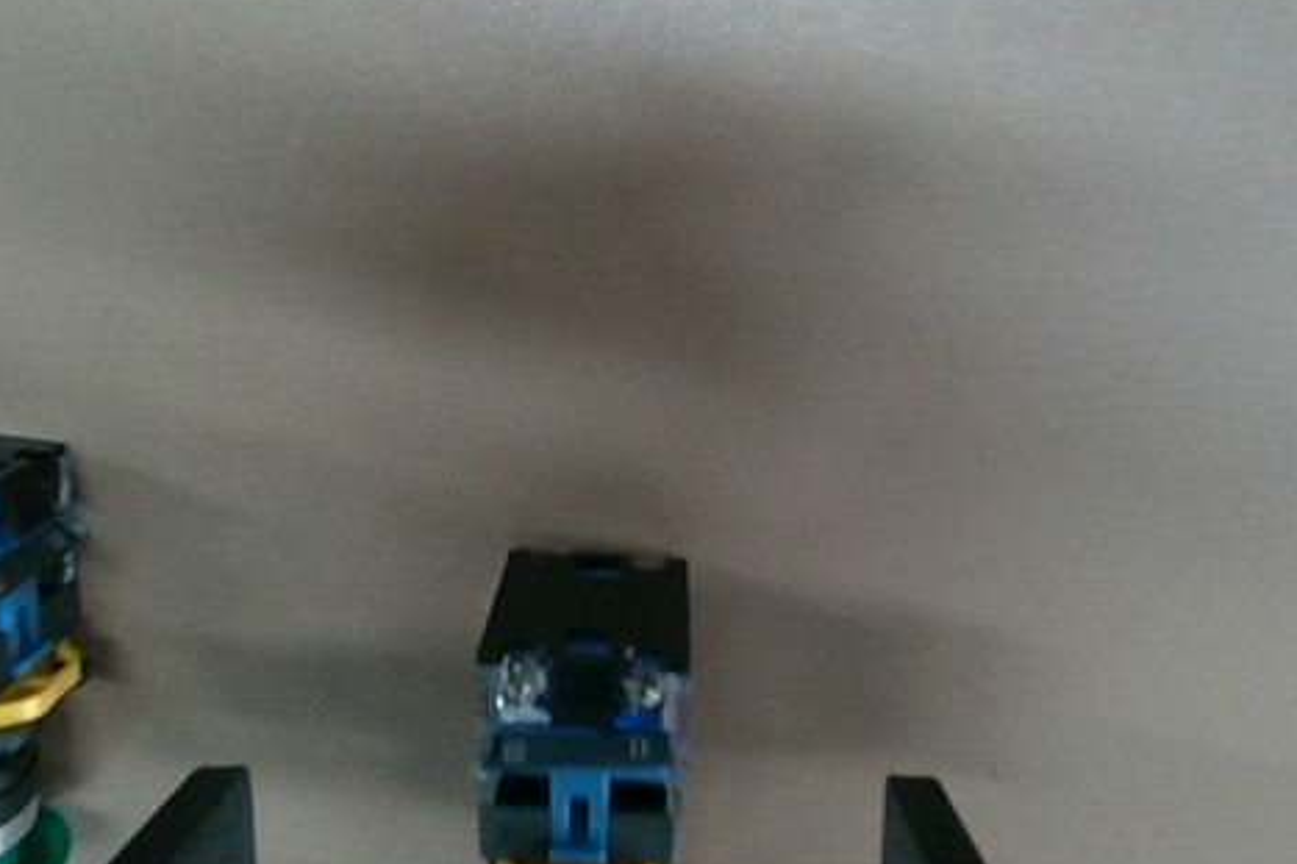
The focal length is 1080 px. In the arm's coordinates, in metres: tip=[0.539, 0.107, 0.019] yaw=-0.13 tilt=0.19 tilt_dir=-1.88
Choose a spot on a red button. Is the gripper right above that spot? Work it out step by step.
Red button: pixel (579, 854)
Where the gripper would land: (577, 801)
Error right in the image ~ 0.001 m
Error up in the image ~ 0.000 m
Image right, in the arm's axes = (cos(yaw), sin(yaw)) = (cos(-0.13), sin(-0.13)) = (0.992, -0.130)
Image up, in the arm's axes = (-sin(yaw), cos(yaw)) = (0.130, 0.992)
Move = error right * image right + error up * image up = 0.001 * (0.992, -0.130) + 0.000 * (0.130, 0.992) = (0.001, 0.000) m
Goal = tip + move = (0.539, 0.107) + (0.001, 0.000) = (0.540, 0.107) m
Length of the move = sqrt(0.001**2 + 0.000**2) = 0.001 m
Lined up (within 0.02 m)? 0.001 < 0.02, so yes
